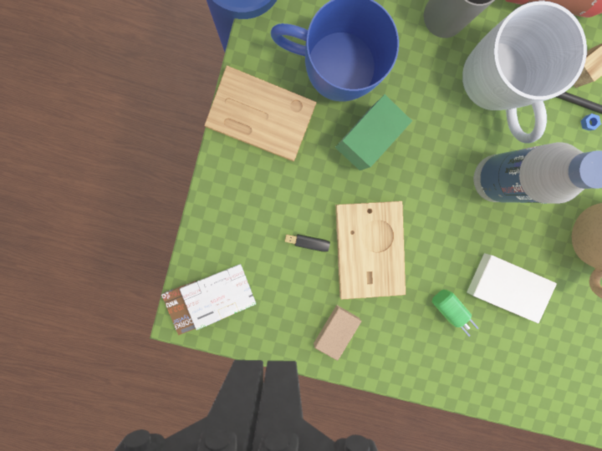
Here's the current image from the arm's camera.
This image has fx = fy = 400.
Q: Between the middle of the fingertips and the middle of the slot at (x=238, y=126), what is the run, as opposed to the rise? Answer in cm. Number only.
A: 13
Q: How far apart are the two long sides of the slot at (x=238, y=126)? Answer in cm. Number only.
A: 1
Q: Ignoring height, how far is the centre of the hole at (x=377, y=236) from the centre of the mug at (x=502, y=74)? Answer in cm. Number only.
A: 23
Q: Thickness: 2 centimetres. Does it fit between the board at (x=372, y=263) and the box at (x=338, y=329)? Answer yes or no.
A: no
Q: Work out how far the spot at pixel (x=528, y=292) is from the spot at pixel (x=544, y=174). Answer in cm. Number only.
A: 17
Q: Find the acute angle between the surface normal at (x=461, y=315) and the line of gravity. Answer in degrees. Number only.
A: 1
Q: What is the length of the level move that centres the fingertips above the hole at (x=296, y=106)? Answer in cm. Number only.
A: 15
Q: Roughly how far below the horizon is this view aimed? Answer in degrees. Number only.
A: 85
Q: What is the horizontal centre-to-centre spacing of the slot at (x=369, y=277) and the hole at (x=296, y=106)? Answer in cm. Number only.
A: 21
